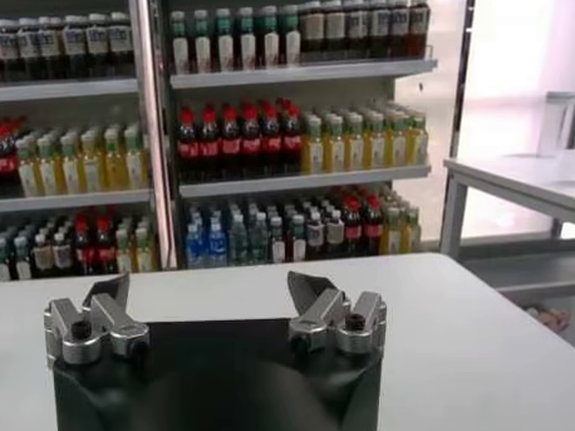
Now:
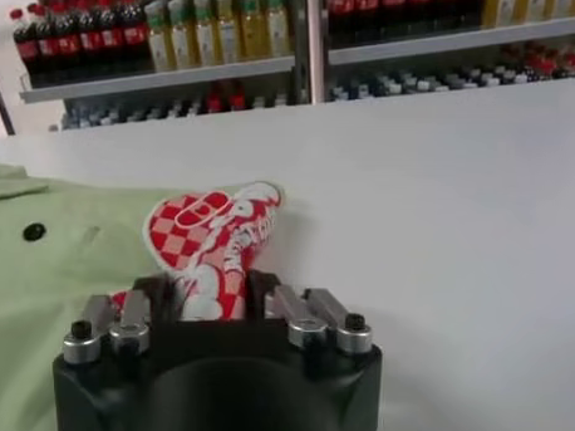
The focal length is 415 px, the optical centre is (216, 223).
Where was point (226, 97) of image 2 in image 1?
[94, 221]
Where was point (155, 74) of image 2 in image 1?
[24, 199]
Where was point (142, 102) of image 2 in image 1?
[16, 217]
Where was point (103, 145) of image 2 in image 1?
out of view
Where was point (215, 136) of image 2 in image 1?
out of view
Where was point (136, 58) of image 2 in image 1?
[7, 183]
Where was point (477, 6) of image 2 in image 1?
[296, 158]
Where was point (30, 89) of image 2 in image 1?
out of view
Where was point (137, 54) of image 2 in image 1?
[8, 180]
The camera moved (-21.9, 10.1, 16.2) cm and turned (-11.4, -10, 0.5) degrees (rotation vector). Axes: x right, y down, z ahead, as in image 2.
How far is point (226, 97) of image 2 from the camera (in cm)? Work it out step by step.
Match in image 1: (94, 221)
Lens distortion: small
Without the rotation = (94, 221) rotated by (11.4, 10, -0.5) degrees = (168, 139)
Disparity in x = 168 - 226 = -58 px
Pixels from centre = 168 - 216 = -48 px
Depth = (focal length × move right - pixels from centre × move ahead) / disparity = (415 × (-21.9) - (-48) × 16.2) / (-58) = (-9088.5 - (-777.6)) / (-58) = -8310.9 / (-58) = 143.3 cm
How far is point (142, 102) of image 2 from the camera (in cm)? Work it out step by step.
Match in image 1: (16, 217)
Lens distortion: small
Without the rotation = (16, 217) rotated by (11.4, 10, -0.5) degrees = (96, 137)
Disparity in x = 96 - 142 = -46 px
Pixels from centre = 96 - 216 = -120 px
Depth = (focal length × move right - pixels from centre × move ahead) / disparity = (415 × (-21.9) - (-120) × 16.2) / (-46) = (-9088.5 - (-1944)) / (-46) = -7144.5 / (-46) = 155.3 cm
